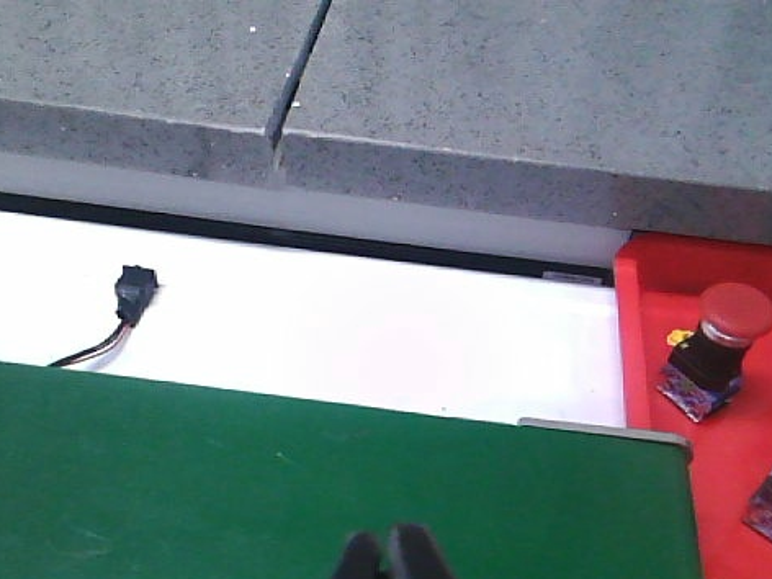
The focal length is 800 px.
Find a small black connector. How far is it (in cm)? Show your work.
Pixel: (134, 287)
Edge pixels: (121, 320), (144, 268)
Apparent span = √((144 − 121)² + (320 − 268)²) = 57 px
Real span ≈ 3.7 cm
Depth = focal length × real span ÷ apparent span = 800 × 3.7 ÷ 57 = 51.9 cm
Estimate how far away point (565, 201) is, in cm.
47.0
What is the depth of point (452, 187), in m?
0.473
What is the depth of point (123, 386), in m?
0.372
